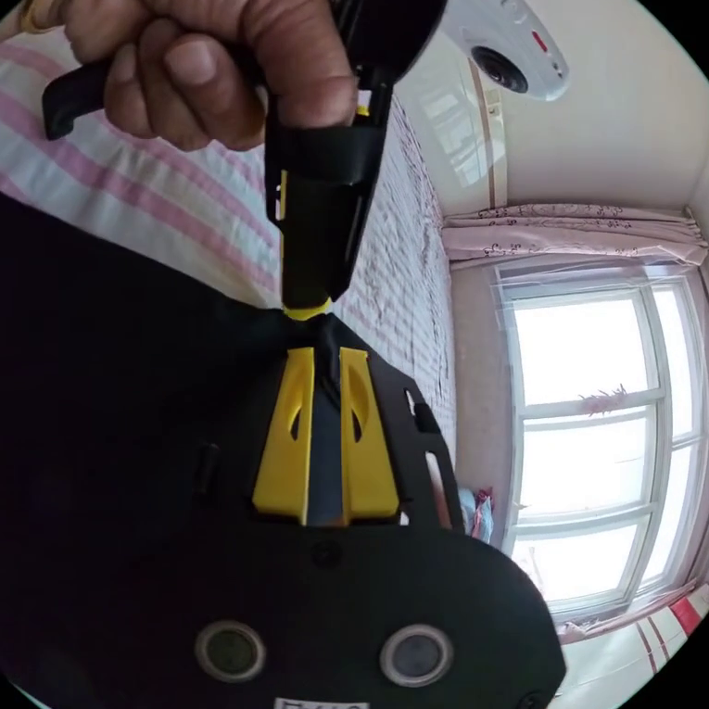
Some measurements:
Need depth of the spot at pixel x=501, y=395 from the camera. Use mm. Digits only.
1992
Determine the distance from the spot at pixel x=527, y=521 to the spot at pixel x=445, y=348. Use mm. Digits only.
1938
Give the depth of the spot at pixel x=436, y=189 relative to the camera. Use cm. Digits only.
184.5
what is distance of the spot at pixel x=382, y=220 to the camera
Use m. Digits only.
0.622
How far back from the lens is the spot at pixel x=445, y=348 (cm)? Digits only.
144.9
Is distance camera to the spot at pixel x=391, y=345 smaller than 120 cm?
yes
